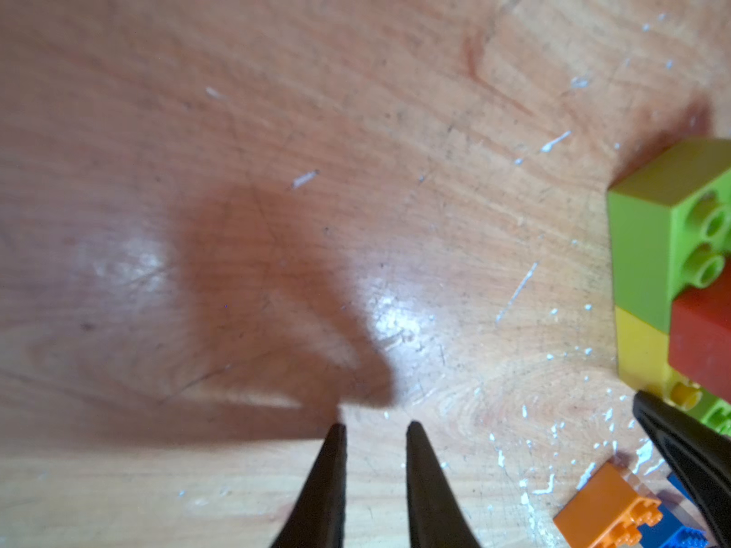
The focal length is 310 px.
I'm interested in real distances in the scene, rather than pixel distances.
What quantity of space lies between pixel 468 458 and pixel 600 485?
10.6 centimetres

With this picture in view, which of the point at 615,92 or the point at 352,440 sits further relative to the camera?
the point at 352,440

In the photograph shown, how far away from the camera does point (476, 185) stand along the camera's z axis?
3.10 inches

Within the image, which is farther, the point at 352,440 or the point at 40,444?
the point at 352,440

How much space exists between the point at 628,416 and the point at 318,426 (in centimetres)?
16.9

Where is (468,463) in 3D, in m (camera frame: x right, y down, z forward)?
(0.045, 0.076, 0.133)

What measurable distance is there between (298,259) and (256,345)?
25 mm

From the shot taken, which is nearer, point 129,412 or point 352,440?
point 129,412

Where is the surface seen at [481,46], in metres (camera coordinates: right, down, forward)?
(0.026, -0.047, 0.065)

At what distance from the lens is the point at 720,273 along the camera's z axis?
9.3 centimetres

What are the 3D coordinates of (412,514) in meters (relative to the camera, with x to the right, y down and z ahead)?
(0.012, 0.059, 0.081)

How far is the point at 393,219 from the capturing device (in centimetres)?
7.6

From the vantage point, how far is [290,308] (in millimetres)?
79

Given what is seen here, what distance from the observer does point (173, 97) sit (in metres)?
0.055

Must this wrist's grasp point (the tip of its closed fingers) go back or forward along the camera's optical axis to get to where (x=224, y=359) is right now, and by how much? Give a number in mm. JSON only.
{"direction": "back", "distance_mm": 17}

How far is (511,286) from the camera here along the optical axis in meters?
0.097

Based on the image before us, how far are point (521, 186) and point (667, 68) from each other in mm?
51

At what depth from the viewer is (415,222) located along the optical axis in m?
0.078

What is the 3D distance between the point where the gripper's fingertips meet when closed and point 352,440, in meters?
0.013

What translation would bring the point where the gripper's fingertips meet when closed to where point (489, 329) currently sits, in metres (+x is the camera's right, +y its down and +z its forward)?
(0.039, -0.031, 0.006)

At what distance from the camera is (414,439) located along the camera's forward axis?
86 millimetres

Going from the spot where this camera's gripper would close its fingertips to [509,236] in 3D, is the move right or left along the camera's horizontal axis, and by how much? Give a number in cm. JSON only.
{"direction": "right", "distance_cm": 3.9}

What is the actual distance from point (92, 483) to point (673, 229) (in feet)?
0.550

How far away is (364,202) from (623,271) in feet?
0.318

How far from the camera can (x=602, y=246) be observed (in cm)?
10.2
